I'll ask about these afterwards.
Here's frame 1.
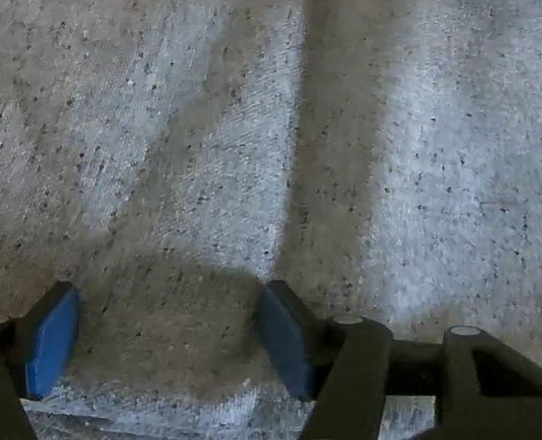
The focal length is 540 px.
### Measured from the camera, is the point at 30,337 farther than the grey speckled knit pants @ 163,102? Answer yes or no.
no

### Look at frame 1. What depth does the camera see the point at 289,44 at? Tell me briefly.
About 17.6 cm.

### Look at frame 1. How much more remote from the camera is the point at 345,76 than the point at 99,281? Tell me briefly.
Around 3.6 cm, I think.

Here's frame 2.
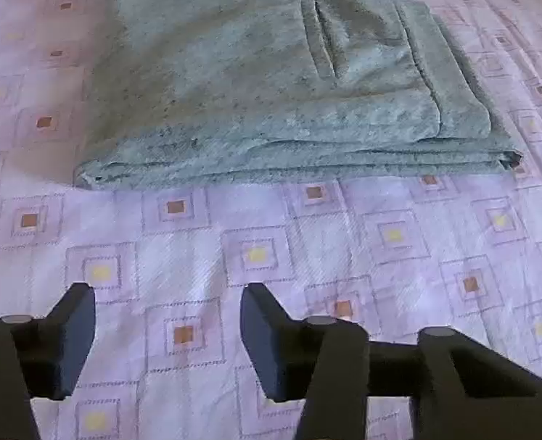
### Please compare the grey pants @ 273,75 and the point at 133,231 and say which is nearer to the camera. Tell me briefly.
Closer: the point at 133,231

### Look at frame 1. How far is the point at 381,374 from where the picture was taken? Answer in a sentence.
The point at 381,374 sits about 8.5 cm away.

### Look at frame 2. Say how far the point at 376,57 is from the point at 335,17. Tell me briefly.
Around 5.8 cm.

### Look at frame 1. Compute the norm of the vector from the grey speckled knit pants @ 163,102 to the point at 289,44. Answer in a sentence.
The distance is about 4.8 cm.

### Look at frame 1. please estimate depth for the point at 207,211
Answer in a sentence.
The depth is 14.9 cm.

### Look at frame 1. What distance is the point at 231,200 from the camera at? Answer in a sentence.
I'd estimate 15.1 cm.

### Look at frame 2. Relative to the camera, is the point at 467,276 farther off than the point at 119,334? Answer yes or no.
yes

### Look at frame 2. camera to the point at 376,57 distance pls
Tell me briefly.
Depth: 38.4 cm.

